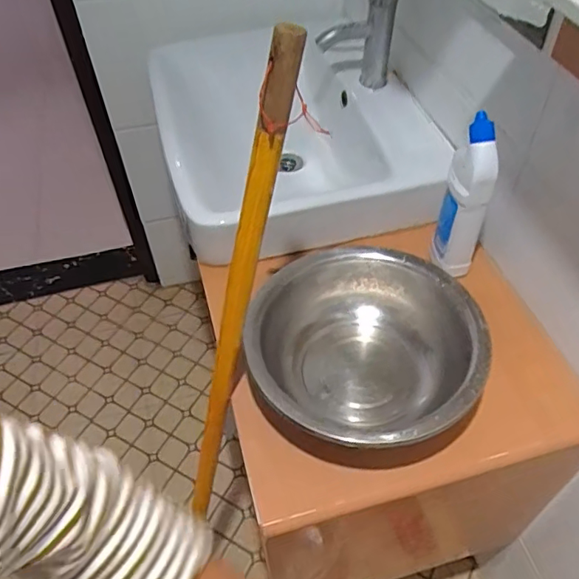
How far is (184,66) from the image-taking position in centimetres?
124.6

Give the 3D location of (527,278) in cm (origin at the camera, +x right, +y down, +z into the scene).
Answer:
(37.5, -1.7, 86.2)

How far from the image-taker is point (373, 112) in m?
1.067

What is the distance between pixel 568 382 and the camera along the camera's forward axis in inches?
27.04

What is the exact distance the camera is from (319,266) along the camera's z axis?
758 millimetres

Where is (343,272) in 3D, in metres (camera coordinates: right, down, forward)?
(0.076, -0.024, 0.765)

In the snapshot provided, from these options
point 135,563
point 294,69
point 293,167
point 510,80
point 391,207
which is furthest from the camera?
point 293,167

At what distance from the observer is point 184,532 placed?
37.5cm

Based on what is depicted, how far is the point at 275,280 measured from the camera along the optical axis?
29.22 inches

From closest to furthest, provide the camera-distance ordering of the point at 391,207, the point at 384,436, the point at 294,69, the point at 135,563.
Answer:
the point at 135,563 < the point at 294,69 < the point at 384,436 < the point at 391,207

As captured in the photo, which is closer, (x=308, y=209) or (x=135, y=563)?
(x=135, y=563)

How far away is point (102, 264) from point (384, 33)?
49.27 inches

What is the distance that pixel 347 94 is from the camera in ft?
3.495

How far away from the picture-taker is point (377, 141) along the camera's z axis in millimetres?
1078

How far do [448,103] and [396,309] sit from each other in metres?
0.397

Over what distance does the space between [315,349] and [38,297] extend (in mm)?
1296

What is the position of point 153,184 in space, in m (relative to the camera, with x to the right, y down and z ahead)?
(-0.382, -0.295, 1.538)

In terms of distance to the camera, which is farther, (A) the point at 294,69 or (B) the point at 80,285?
(B) the point at 80,285

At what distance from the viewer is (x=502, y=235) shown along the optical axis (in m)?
0.846

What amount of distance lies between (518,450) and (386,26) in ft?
2.404

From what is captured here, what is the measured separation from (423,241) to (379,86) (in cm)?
34.0

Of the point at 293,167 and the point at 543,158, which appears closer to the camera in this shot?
the point at 543,158

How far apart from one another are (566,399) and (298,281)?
368 mm
